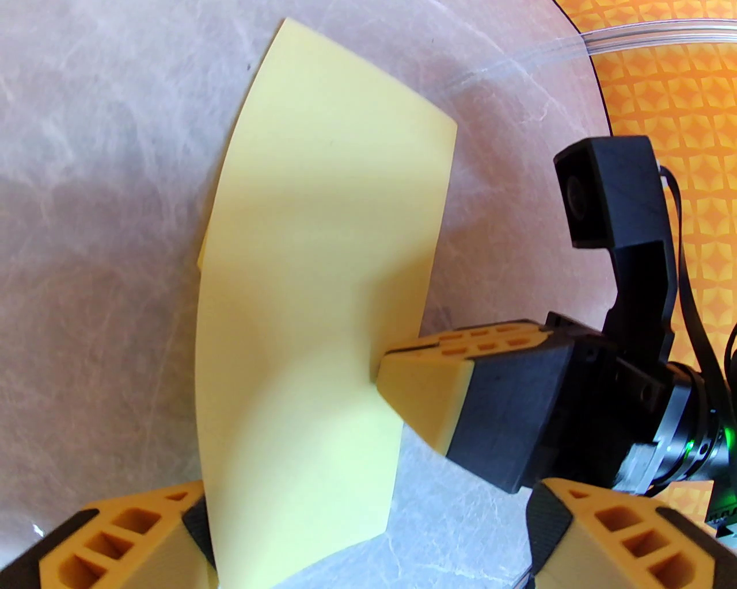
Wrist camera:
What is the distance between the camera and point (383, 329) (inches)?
6.0
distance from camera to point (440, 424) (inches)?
4.8
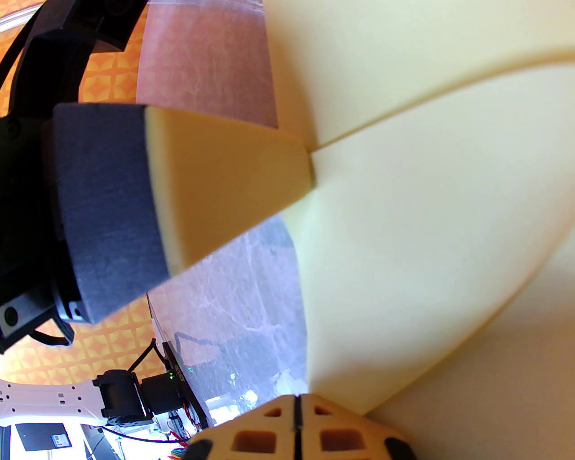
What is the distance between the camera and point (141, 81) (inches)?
16.0
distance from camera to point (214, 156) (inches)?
2.2
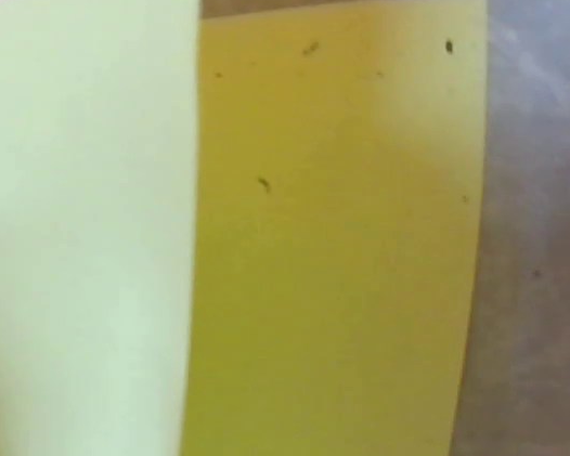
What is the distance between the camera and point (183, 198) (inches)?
3.9
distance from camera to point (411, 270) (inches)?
3.8
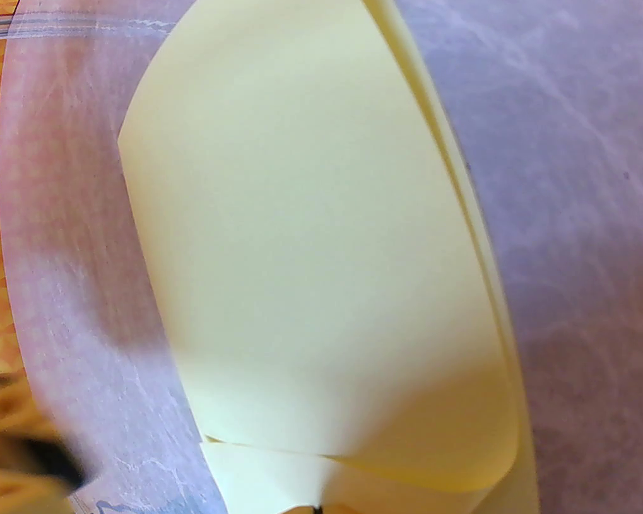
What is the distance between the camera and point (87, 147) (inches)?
6.0
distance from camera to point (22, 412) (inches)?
3.5
